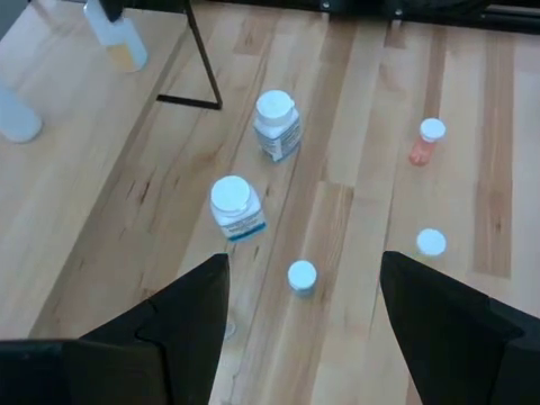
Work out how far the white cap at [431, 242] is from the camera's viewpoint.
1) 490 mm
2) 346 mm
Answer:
2
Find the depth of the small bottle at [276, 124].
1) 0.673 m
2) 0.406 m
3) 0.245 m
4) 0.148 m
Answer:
2
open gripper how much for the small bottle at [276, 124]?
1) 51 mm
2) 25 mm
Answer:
1
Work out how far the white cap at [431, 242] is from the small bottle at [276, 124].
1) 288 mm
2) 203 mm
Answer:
2
